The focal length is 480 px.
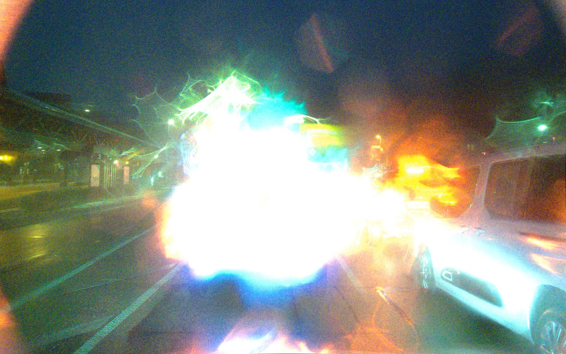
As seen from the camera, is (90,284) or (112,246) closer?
(90,284)

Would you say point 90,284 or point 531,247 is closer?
point 531,247

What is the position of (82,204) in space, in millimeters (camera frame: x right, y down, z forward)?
(-9822, 1376, 22761)

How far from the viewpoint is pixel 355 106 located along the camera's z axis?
49482 mm

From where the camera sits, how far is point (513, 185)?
172 inches

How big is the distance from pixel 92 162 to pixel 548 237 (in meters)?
30.9

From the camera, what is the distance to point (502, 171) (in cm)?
454

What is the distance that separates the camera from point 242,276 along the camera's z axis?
5.47 metres

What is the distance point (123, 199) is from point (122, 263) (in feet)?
69.0

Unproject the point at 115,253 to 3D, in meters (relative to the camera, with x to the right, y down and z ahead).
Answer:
(-3.36, 1.48, 9.32)

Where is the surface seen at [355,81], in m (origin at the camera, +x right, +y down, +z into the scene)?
(6.98, -9.01, 48.87)

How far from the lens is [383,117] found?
47523 mm

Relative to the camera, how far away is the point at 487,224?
4.52 m

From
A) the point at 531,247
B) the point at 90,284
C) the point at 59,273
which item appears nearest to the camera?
the point at 531,247

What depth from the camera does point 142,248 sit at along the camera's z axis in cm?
986

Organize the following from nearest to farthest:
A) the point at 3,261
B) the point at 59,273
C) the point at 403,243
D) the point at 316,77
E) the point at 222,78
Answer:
the point at 59,273 < the point at 3,261 < the point at 403,243 < the point at 222,78 < the point at 316,77

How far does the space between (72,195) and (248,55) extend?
19.4 metres

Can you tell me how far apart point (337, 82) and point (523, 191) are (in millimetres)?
46178

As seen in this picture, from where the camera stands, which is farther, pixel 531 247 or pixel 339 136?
pixel 339 136

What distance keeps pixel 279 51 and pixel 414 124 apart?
3398 cm

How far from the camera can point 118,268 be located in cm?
777

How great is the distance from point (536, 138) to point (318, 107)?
46236 mm

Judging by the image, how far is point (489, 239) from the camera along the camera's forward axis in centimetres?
444
